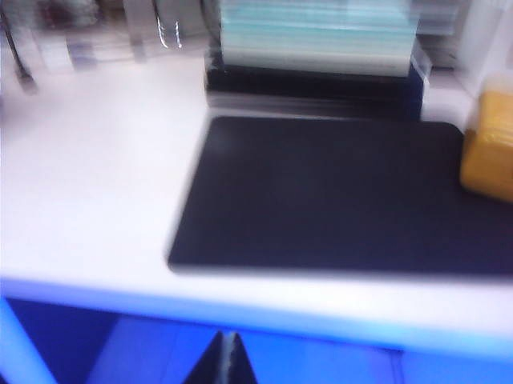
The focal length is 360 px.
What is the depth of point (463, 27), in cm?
61.1
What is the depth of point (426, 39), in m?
0.691
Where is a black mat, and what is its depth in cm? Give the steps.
Location: (321, 195)
Edges: (190, 190), (493, 200)
Size in pixels = sqrt((493 - 190)^2 + (200 - 190)^2) = 303 px
Real size: about 28.7 cm
Depth = focal length * real size / size in pixels = 360 * 28.7 / 303 = 34.1 cm
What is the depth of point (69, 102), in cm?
50.7
